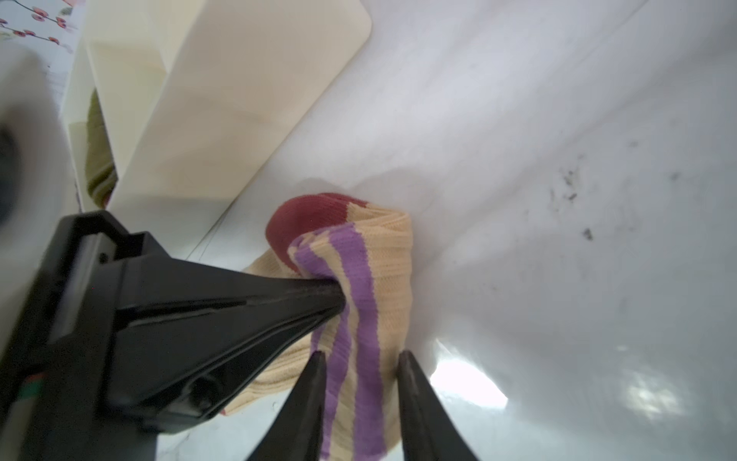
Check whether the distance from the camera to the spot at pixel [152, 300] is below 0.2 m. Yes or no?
yes
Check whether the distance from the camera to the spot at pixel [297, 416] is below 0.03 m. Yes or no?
no
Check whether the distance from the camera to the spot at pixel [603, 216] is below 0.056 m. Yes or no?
no
